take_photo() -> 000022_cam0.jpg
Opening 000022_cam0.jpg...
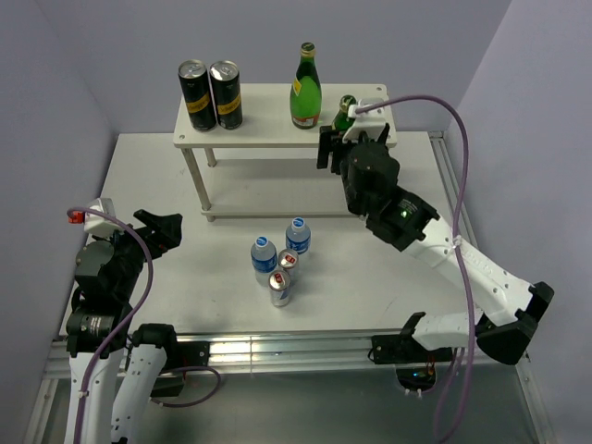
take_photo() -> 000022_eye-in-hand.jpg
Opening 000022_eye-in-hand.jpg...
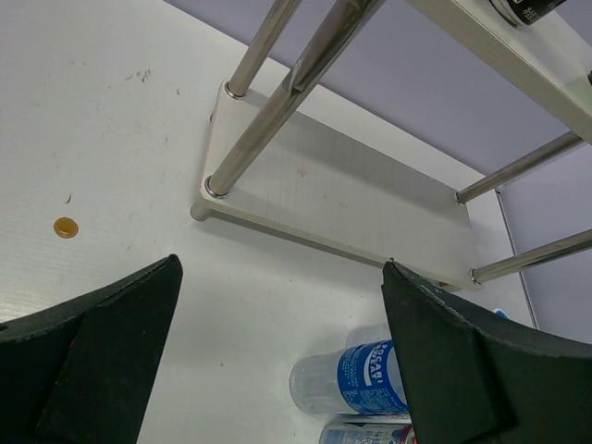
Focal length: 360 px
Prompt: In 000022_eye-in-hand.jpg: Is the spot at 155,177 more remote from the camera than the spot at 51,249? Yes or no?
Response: yes

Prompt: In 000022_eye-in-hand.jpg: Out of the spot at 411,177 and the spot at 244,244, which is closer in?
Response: That would be the spot at 244,244.

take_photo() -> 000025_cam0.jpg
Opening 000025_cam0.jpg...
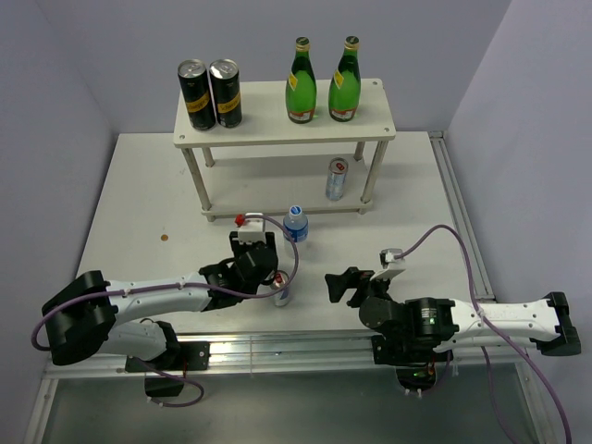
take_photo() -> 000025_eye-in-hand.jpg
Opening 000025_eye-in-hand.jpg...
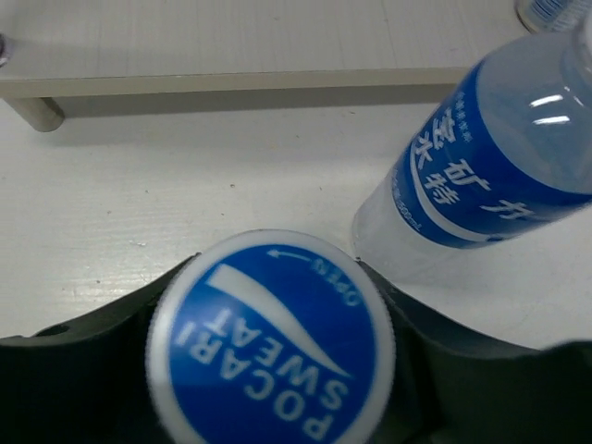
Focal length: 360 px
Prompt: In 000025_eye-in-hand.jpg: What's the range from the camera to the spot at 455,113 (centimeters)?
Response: It's roughly 12.2 cm from the lens.

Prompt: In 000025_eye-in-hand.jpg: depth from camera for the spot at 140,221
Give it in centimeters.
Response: I'd say 25.6 cm.

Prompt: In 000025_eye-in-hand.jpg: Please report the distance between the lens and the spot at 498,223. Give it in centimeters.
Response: Estimated at 13.3 cm.

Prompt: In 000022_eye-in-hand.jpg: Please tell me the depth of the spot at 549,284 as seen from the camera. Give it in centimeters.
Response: It's about 83.8 cm away.

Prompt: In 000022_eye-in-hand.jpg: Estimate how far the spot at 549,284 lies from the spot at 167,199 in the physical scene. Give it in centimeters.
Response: Roughly 86.6 cm in a straight line.

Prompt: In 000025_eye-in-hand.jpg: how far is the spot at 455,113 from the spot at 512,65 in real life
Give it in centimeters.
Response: Close to 2.1 cm.

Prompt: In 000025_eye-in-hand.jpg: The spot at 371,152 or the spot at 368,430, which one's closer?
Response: The spot at 368,430 is in front.

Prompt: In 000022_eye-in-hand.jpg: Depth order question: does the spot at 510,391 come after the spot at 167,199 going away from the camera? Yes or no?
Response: no

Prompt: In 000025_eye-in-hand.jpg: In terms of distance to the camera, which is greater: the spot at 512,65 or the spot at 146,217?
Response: The farther one is the spot at 146,217.

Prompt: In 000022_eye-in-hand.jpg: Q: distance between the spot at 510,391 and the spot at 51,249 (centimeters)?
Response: Approximately 40.5 cm.

